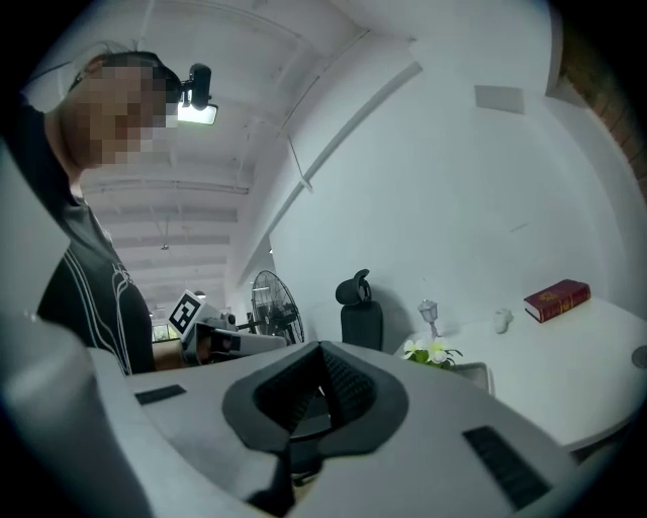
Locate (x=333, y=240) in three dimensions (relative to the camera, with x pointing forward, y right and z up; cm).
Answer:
(111.8, 6.7, 16.3)

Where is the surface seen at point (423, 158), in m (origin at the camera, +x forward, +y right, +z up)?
(0.600, 0.495, 0.520)

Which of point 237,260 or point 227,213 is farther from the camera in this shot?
point 237,260

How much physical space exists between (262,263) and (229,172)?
1774 millimetres

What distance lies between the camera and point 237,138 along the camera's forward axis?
1.69m

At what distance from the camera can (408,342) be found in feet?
1.03

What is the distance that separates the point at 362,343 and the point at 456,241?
0.62 m

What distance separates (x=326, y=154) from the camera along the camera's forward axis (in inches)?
43.01

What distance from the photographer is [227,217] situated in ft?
10.46

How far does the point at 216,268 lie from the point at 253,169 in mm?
3364

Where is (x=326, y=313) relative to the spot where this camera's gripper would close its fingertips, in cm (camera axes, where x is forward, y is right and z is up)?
(112.1, 2.4, -36.6)

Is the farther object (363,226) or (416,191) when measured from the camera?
(363,226)

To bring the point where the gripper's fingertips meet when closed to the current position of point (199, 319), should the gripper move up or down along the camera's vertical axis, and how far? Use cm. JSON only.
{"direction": "down", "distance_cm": 2.9}

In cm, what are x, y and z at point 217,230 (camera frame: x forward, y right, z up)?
(342.4, -271.6, 82.6)

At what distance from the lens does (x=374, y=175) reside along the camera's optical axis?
82.0 cm

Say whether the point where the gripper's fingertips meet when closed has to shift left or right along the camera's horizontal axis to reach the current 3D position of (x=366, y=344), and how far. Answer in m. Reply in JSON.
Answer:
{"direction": "right", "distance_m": 0.193}

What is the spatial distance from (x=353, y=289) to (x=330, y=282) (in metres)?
0.52

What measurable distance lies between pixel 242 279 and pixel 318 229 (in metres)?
3.04

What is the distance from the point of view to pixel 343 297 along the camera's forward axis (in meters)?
0.86

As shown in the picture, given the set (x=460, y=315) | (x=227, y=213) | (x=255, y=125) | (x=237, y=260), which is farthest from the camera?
(x=237, y=260)

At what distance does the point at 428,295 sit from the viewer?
643 mm

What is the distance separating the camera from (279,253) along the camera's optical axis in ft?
6.00

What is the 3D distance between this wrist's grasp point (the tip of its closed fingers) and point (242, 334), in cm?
13.5

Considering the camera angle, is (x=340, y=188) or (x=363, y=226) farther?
(x=340, y=188)

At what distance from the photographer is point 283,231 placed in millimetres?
1717

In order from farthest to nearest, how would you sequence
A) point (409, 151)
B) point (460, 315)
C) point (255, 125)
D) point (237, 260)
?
point (237, 260)
point (255, 125)
point (409, 151)
point (460, 315)

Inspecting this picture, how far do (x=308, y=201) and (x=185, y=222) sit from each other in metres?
3.14
